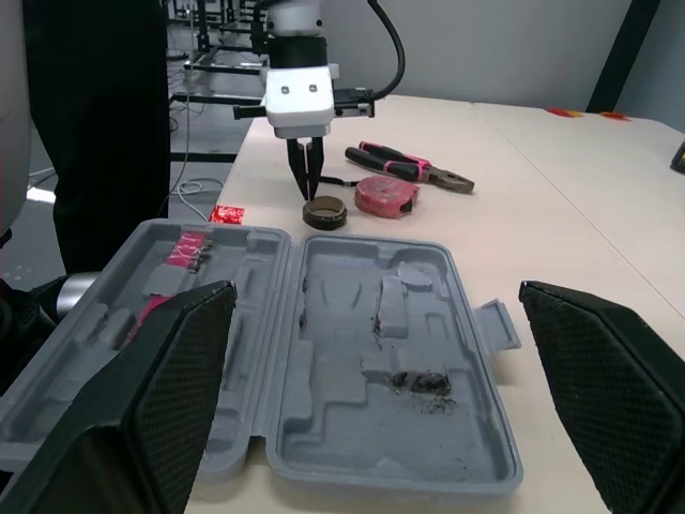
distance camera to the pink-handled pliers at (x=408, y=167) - 0.467 metres.
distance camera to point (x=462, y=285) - 0.298 metres.
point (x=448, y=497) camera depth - 0.184 metres.
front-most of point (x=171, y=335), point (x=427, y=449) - Point (x=171, y=335).
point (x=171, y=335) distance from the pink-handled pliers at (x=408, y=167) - 0.426 metres.
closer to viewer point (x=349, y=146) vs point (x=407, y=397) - Point (x=407, y=397).
